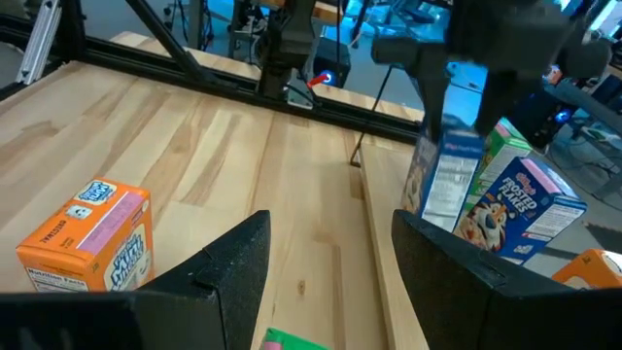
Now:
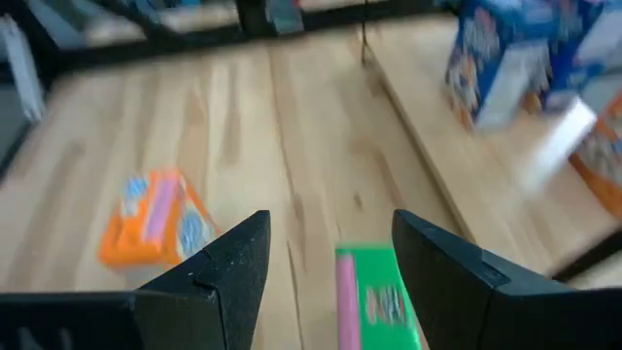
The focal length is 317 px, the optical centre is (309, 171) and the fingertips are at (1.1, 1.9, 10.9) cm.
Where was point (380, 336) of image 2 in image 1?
out of view
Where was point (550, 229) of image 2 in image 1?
out of view
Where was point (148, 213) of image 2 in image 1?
[97, 221]
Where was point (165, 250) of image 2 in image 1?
[95, 268]
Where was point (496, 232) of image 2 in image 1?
out of view
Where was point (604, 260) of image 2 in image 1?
out of view
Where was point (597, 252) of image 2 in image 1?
out of view
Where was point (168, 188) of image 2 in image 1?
[129, 203]
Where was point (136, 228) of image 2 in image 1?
[76, 233]
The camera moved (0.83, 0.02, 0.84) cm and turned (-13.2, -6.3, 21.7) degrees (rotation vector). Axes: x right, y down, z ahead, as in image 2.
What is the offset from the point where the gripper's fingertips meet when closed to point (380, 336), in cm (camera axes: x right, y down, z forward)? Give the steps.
Match in image 1: out of view, so can't triangulate
Estimated depth ≈ 15.6 cm
Right of the camera = (x − centre x) × depth ÷ focal length = (380 − 309) × 15.6 ÷ 317 = 3.5 cm
Down from the camera = (y − centre y) × depth ÷ focal length = (336 − 171) × 15.6 ÷ 317 = 8.1 cm
Offset = (right, down, depth) − fingertips = (3.5, 8.1, 15.6) − (1.1, 1.9, 10.9) = (2.4, 6.2, 4.7) cm
Between the fingers? no
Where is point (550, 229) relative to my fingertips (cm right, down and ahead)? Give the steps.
Match in image 1: out of view, so can't triangulate
Estimated depth ≈ 26.4 cm
Right of the camera ≈ 20.4 cm
Down from the camera ≈ 4.9 cm
Offset = (right, down, depth) − fingertips = (20.4, 4.9, 26.4) − (1.1, 1.9, 10.9) = (19.3, 3.0, 15.5) cm
Between the fingers? no
